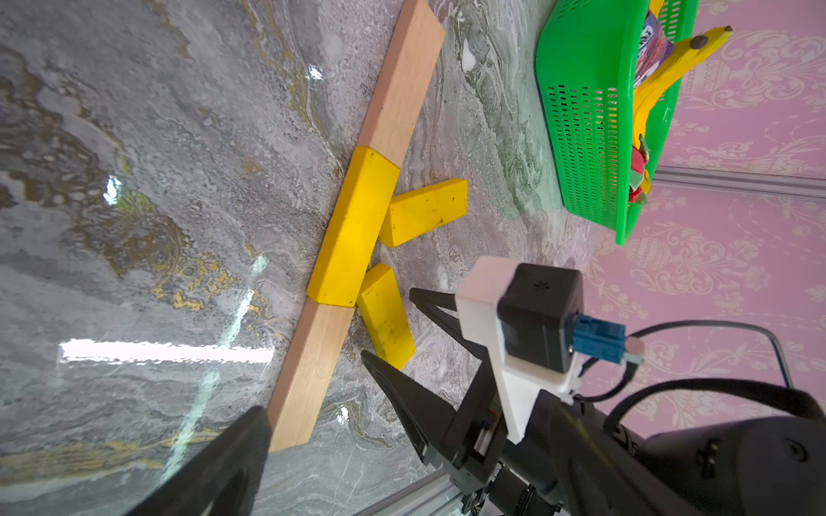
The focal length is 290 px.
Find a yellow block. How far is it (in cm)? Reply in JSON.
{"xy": [371, 178], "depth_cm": 17.5}
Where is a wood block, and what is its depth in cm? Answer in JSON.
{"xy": [322, 327], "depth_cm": 17.7}
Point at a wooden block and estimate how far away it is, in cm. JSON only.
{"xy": [383, 314], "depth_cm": 21.5}
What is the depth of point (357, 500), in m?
0.275
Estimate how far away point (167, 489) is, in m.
0.063
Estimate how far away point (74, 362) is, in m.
0.113
